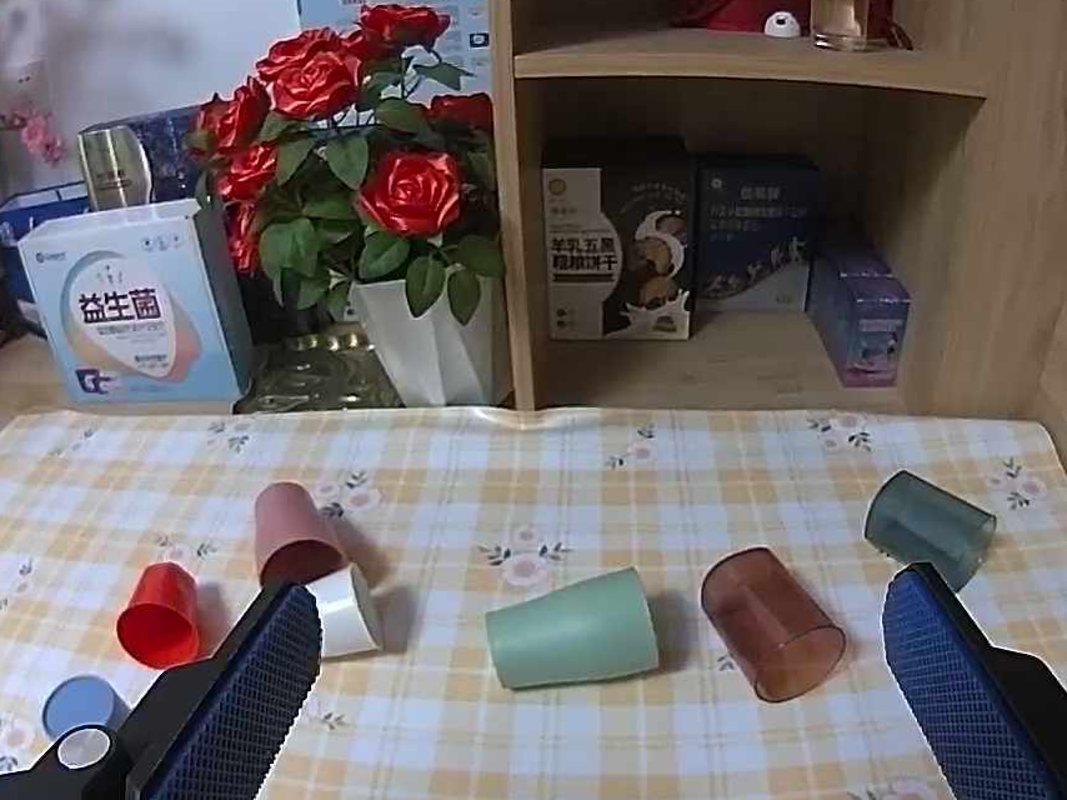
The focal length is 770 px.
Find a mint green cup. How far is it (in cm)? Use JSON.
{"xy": [590, 631], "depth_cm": 47.3}
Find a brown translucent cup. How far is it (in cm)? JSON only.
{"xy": [784, 643], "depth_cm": 44.9}
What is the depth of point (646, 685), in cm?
49.9
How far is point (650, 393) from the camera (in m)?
0.862
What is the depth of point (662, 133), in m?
0.956
